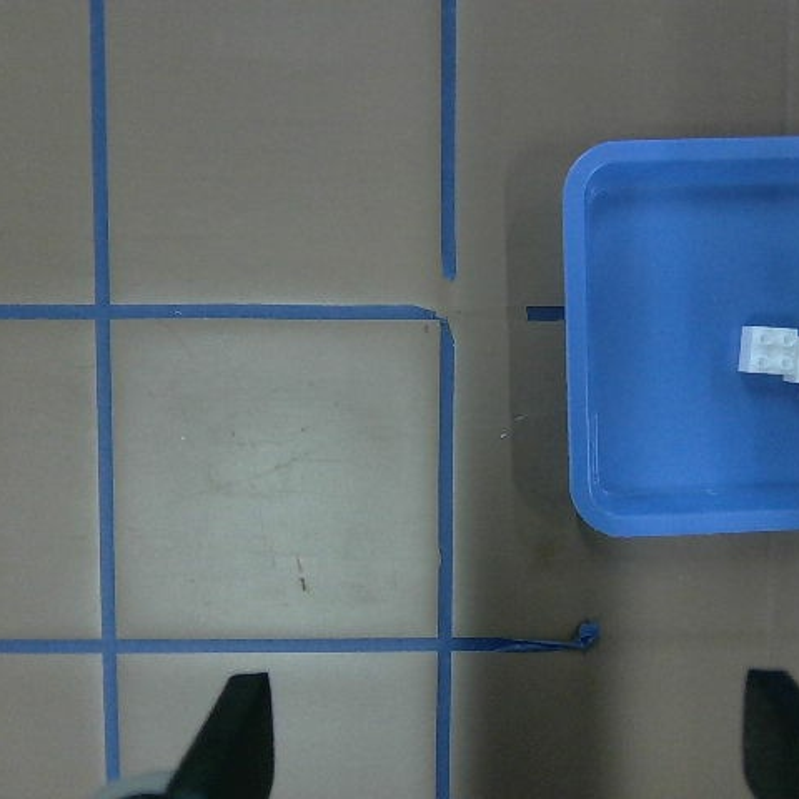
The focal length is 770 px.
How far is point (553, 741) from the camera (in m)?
0.565
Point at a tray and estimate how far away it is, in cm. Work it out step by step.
Location: (701, 240)
Endpoints: (770, 138), (780, 529)
Apparent span = √((780 − 770)² + (529 − 138)²) = 391 px
True span ≈ 26.3 cm
Depth = focal length × true span ÷ apparent span = 770 × 26.3 ÷ 391 = 51.8 cm
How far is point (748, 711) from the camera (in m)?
0.143
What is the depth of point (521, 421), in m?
0.550
